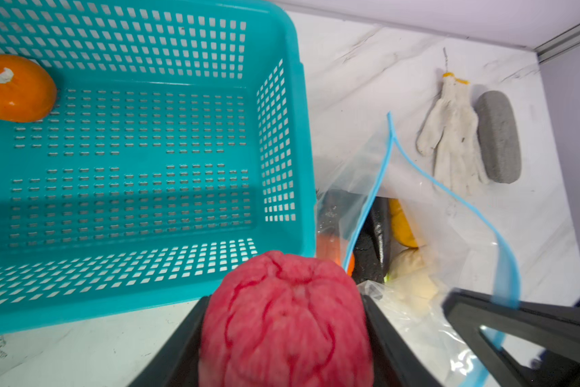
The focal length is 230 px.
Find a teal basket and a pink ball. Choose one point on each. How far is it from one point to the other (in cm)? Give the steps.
Teal basket: pixel (297, 120), depth ≈ 22.6 cm
Pink ball: pixel (285, 325), depth ≈ 6.8 cm
Difference across the image ≈ 9.5 cm
Depth difference = 22.6 - 6.8 = 15.8 cm
Distance = sqrt(difference across the image^2 + depth difference^2) = sqrt(9.5^2 + 15.8^2) = 18.4 cm
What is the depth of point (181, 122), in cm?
29.9
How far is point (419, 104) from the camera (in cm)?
41.0
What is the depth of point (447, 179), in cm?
39.8
